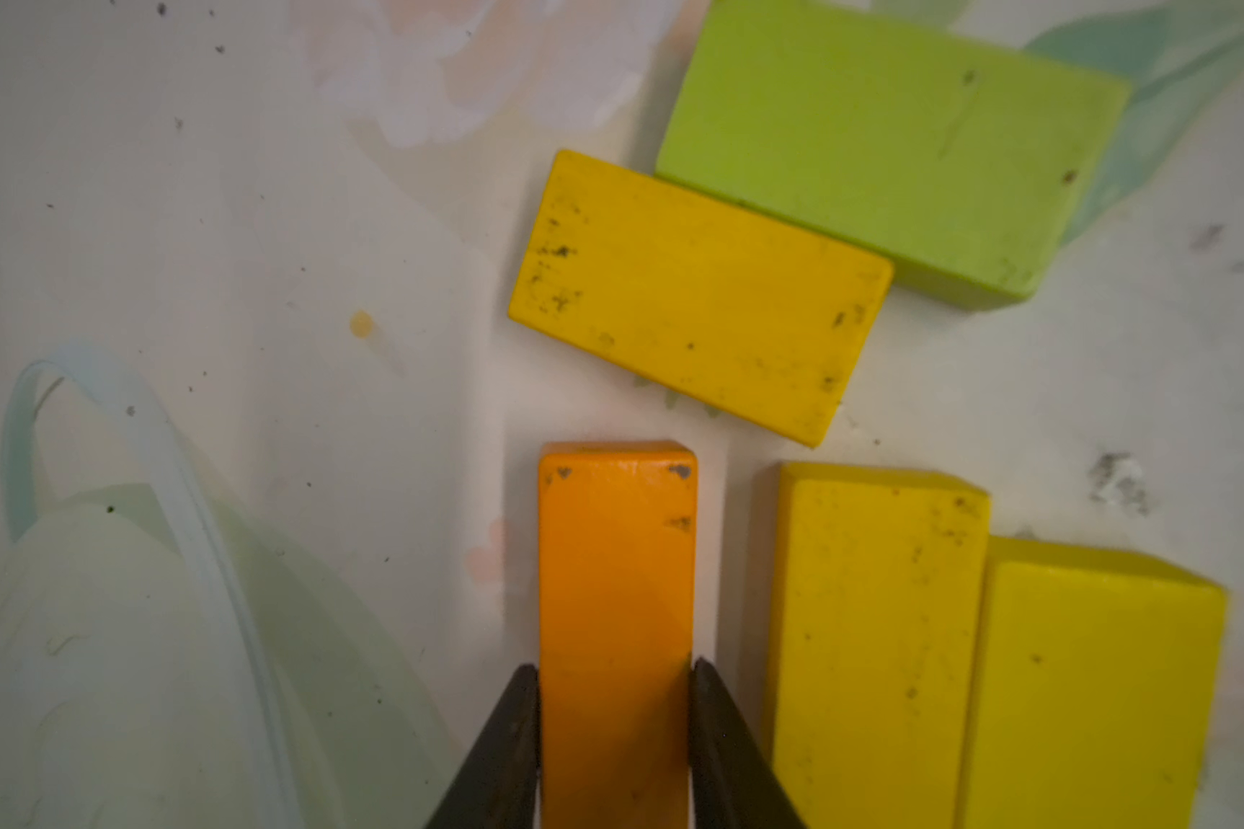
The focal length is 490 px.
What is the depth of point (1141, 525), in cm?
8.7
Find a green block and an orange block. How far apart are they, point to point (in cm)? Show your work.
Green block: pixel (920, 142), depth ≈ 7.8 cm
Orange block: pixel (617, 494), depth ≈ 8.8 cm
Offset across the image ≈ 7.3 cm
Depth offset = 8.8 − 7.8 = 1.0 cm
Straight-line distance = √(offset across the image² + depth offset²) = √(7.3² + 1.0²) = 7.4 cm
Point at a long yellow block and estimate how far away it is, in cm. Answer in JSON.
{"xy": [1098, 623], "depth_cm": 7.7}
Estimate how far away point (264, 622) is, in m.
0.135
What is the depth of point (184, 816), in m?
0.150
